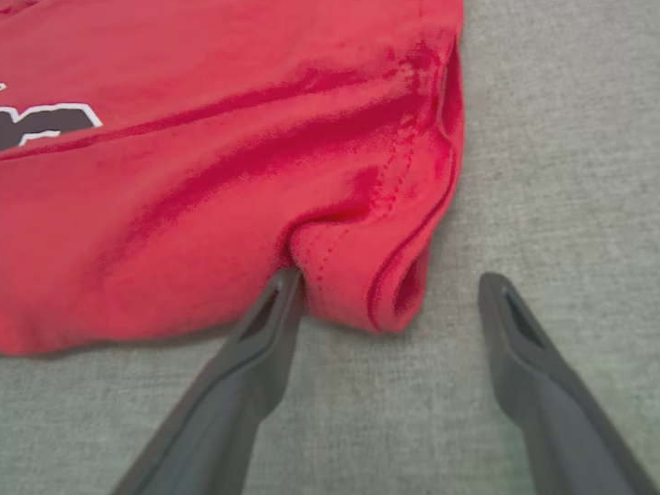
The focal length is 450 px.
How far into the scene is the point at (125, 97), counting from the camera?
Options: 31.6cm | 19.0cm | 52.5cm | 87.1cm

19.0cm

How far into the scene is the shirt @ (133, 210), counting from the camera?
Options: 5.3cm | 21.0cm | 13.3cm | 8.4cm

13.3cm

How far into the scene is the point at (147, 336), counting from the camera?
Options: 58.3cm | 12.7cm | 27.2cm

12.7cm

How far into the scene is the point at (382, 463), counting from the camera?
Options: 14.0cm | 9.1cm

9.1cm

